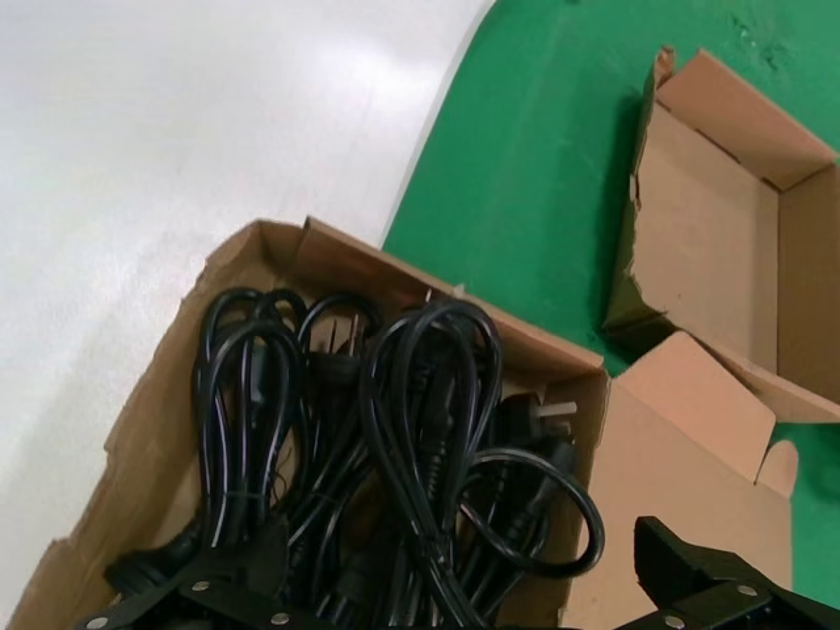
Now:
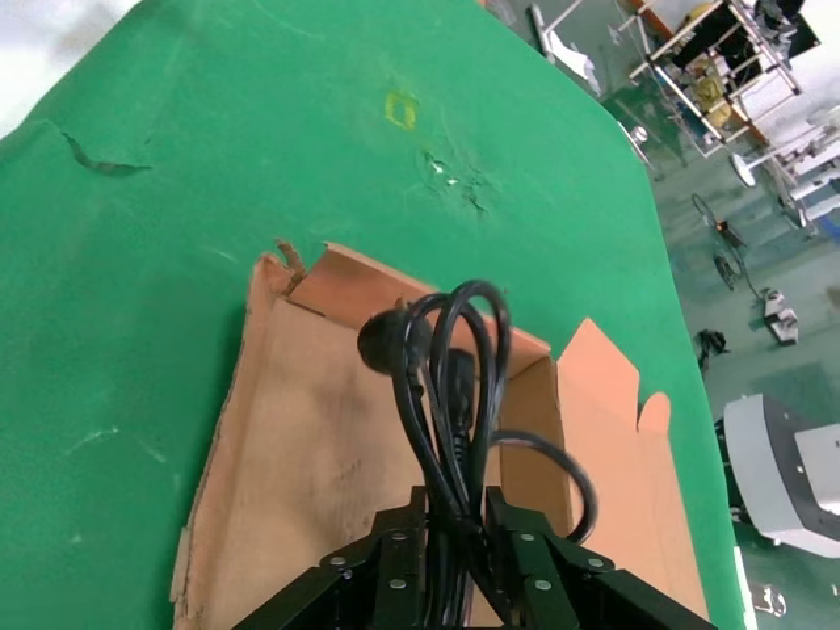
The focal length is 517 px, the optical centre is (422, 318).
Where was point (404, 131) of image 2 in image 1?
[719, 0]
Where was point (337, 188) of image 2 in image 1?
[674, 35]
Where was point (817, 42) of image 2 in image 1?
out of view
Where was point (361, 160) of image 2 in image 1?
[689, 18]
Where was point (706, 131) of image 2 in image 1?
out of view
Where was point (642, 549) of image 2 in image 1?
out of view
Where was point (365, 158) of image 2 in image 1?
[692, 16]
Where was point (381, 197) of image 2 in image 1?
[702, 46]
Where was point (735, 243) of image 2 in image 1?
out of view
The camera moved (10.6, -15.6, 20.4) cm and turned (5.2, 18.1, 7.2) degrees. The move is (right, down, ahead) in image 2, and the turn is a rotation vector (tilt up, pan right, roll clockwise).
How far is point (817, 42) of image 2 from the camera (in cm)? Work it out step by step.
Same point in image 1: out of view, so can't triangulate
Depth ≈ 359.6 cm
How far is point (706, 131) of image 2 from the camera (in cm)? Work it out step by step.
Same point in image 1: out of view, so can't triangulate
Depth ≈ 429.7 cm
